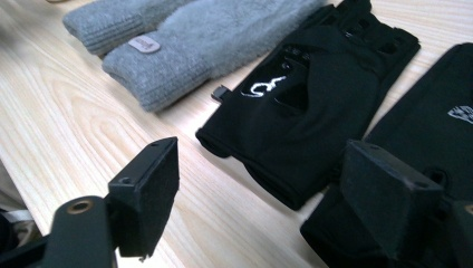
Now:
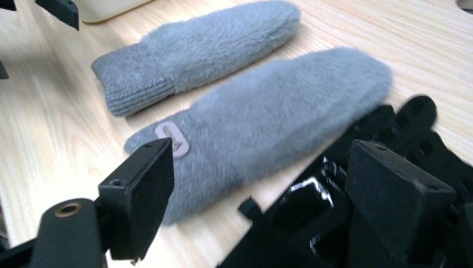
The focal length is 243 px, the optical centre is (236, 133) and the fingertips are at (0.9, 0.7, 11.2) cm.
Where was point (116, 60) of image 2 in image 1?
[85, 10]
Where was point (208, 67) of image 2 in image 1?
[171, 3]
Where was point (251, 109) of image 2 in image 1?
[211, 13]
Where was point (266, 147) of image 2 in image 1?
[227, 38]
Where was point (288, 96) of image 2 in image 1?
[241, 1]
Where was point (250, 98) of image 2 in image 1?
[209, 6]
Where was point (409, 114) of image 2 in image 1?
[348, 4]
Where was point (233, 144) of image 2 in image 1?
[199, 40]
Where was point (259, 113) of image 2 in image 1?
[218, 15]
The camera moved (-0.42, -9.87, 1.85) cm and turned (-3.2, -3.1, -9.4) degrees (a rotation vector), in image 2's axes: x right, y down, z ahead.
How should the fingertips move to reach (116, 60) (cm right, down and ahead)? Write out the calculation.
Same point in image 1: (85, 10)
Lens distortion: small
Without the rotation = (85, 10) rotated by (3.2, 3.1, 9.4) degrees = (121, -26)
Parallax in y = -26 − 60 = -86 px
Pixels from centre = -26 − 133 = -159 px
Depth = (focal length × move down − pixels from centre × move ahead) ÷ parallax = (243 × (-9.87) − (-159) × 1.85) ÷ (-86) = (-2398.41 − (-294.15)) ÷ (-86) = -2104.26 ÷ (-86) = 24.5 cm
Right of the camera = (x − centre x) × depth ÷ focal length = (116 − 236) × 24.5 ÷ 243 = -12.1 cm
Down from the camera = (y − centre y) × depth ÷ focal length = (60 − 133) × 24.5 ÷ 243 = -7.4 cm
From the fingertips = (right, down, depth) − fingertips = (-12.1, -7.4, 24.5) − (0.9, 0.7, 11.2) = (-13.0, -8.1, 13.3) cm
Between the fingers? no
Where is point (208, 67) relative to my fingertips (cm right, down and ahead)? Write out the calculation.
Same point in image 1: (171, 3)
Lens distortion: small
Without the rotation = (171, 3) rotated by (3.2, 3.1, 9.4) degrees = (207, -22)
Parallax in y = -22 − 67 = -89 px
Pixels from centre = -22 − 133 = -155 px
Depth = (focal length × move down − pixels from centre × move ahead) ÷ parallax = (243 × (-9.87) − (-155) × 1.85) ÷ (-89) = (-2398.41 − (-286.75)) ÷ (-89) = -2111.66 ÷ (-89) = 23.7 cm
Right of the camera = (x − centre x) × depth ÷ focal length = (208 − 236) × 23.7 ÷ 243 = -2.7 cm
Down from the camera = (y − centre y) × depth ÷ focal length = (67 − 133) × 23.7 ÷ 243 = -6.4 cm
From the fingertips = (right, down, depth) − fingertips = (-2.7, -6.4, 23.7) − (0.9, 0.7, 11.2) = (-3.6, -7.1, 12.5) cm
Between the fingers? no
